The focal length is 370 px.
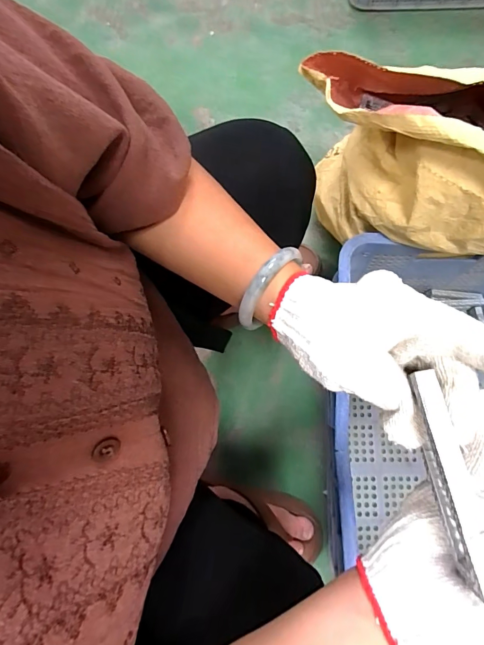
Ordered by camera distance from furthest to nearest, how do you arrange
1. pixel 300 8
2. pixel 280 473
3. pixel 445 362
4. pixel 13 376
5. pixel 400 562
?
pixel 300 8 > pixel 280 473 > pixel 400 562 > pixel 445 362 > pixel 13 376

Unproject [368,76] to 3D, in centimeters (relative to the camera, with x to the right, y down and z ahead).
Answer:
(17.6, -33.9, 43.8)

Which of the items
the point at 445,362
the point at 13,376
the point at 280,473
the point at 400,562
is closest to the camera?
the point at 13,376

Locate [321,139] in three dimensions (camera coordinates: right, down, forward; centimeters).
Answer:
(21.0, -46.7, 84.3)

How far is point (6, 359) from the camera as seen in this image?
16.6cm

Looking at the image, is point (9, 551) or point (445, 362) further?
point (445, 362)

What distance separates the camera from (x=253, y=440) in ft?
2.393

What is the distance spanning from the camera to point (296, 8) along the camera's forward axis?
941 millimetres

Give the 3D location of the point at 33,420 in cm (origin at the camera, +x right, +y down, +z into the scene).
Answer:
(-8.3, 3.8, 17.7)

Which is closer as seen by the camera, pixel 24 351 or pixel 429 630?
pixel 24 351

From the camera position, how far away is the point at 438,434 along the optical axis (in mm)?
200

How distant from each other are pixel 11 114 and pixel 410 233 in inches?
16.16

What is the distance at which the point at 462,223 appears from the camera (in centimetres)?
38.2

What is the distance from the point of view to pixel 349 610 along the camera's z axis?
23.1 cm

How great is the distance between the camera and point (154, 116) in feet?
0.806

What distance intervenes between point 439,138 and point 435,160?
4.5 cm

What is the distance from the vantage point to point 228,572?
33.3cm

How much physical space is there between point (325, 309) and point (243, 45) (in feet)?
3.420

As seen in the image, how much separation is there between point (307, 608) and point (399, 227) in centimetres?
38.2

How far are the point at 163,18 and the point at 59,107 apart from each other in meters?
1.107

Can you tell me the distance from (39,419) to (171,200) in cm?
14.9

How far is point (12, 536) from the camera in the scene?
174mm

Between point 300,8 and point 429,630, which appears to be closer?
point 429,630
